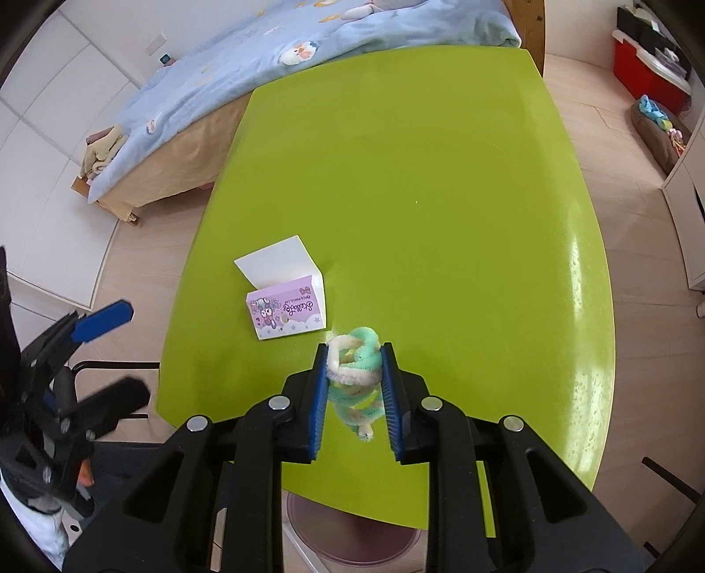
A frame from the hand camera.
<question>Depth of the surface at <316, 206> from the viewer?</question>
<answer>about 24 cm</answer>
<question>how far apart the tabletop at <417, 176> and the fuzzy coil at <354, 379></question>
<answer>about 18 cm</answer>
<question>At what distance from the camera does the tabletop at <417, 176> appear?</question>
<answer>about 22 cm</answer>
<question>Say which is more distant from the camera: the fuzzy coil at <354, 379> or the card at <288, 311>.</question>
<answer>the card</answer>
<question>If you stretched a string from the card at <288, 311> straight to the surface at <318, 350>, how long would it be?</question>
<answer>about 9 cm</answer>
